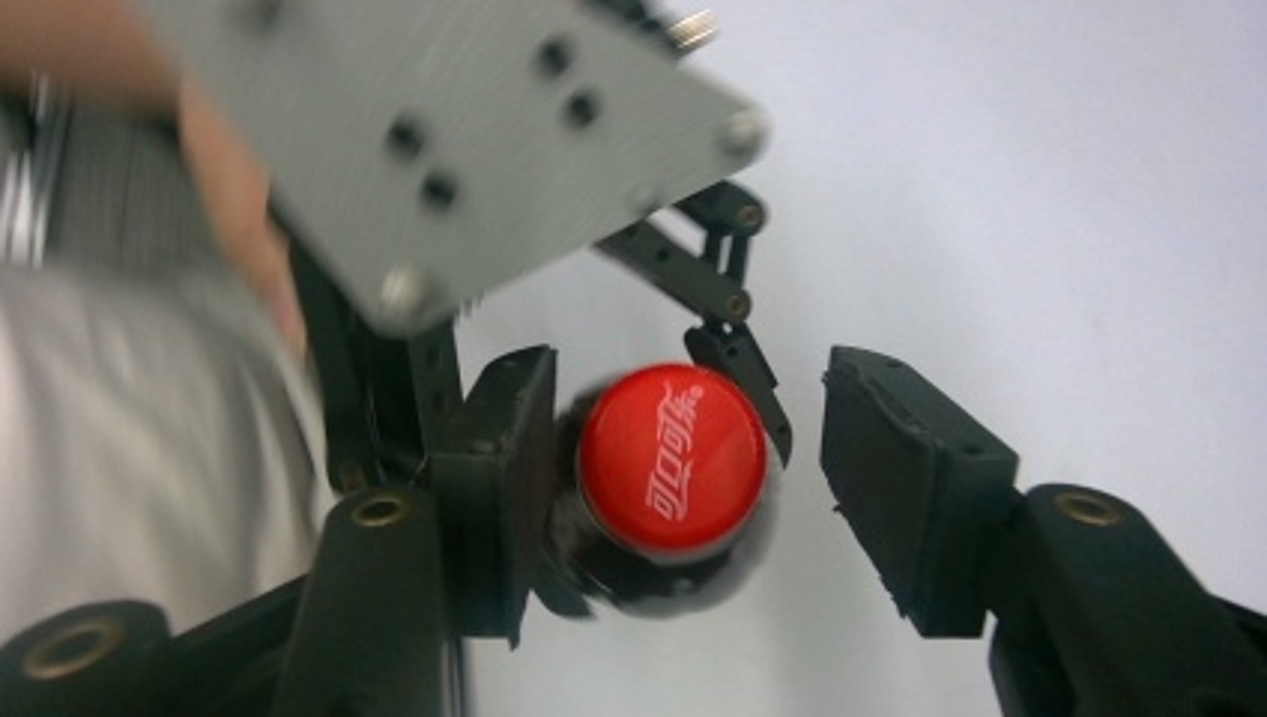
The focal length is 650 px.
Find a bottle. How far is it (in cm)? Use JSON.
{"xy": [661, 509], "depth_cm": 9.5}
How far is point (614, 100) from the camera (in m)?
0.115
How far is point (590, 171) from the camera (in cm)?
11.8
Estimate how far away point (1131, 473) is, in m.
0.290
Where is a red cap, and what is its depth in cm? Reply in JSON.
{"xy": [673, 437], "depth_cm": 9.8}
